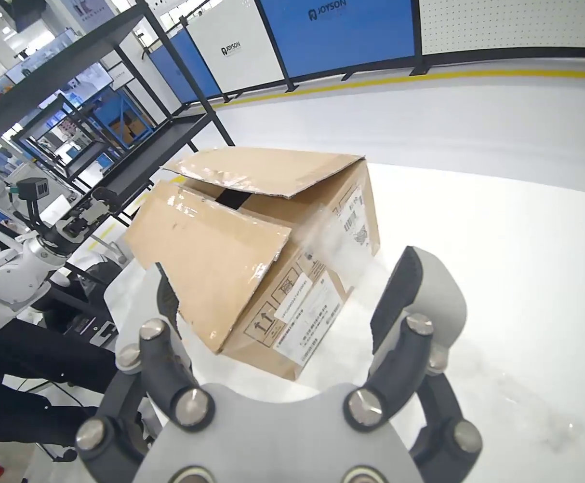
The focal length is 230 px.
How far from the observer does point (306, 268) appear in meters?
0.24

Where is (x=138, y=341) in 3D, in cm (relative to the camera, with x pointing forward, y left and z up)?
(7.9, 5.3, -3.5)

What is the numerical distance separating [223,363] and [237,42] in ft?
11.21

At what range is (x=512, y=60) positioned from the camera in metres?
1.50

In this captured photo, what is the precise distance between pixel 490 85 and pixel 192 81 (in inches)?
74.42

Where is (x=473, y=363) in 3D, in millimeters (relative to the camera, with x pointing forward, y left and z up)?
(237, -190, -130)

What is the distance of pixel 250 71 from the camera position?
2.86m

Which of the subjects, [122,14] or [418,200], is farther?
[122,14]

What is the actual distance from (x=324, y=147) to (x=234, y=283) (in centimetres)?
177.2

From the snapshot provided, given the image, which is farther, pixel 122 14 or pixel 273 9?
pixel 273 9

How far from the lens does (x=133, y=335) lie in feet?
0.27

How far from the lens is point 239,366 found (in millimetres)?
343

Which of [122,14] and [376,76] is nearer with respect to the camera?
[122,14]

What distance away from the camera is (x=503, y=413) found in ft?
0.67

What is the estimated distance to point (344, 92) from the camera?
223.7cm

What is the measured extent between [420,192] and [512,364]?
0.26 m

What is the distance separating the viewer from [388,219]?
38.1 cm

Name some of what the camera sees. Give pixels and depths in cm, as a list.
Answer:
- box [239, 254]: 21.3 cm
